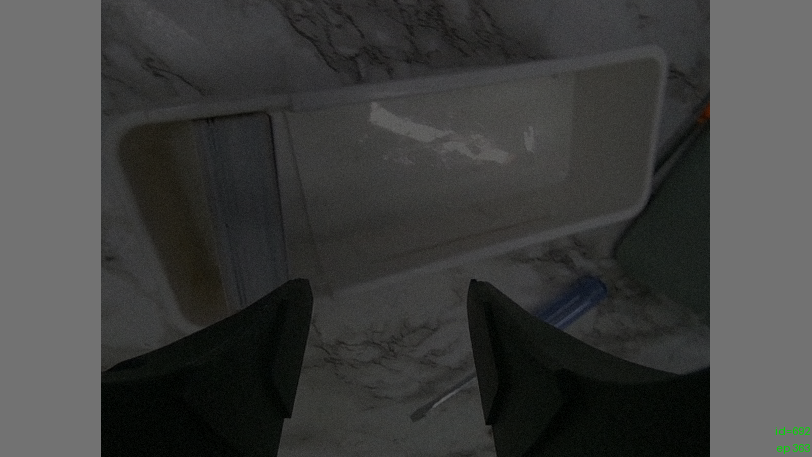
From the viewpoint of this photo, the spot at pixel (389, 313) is 28.3 centimeters away.
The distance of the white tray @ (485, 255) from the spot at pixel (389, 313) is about 9.6 centimeters.
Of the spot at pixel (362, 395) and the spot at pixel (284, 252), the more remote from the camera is the spot at pixel (362, 395).
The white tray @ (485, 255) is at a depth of 21.9 centimeters.
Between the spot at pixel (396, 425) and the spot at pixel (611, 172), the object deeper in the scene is the spot at pixel (396, 425).
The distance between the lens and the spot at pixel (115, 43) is 18.2 centimeters.
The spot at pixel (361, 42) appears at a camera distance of 21.8 centimeters.
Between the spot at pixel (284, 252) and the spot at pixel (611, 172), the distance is 20.4 centimeters.
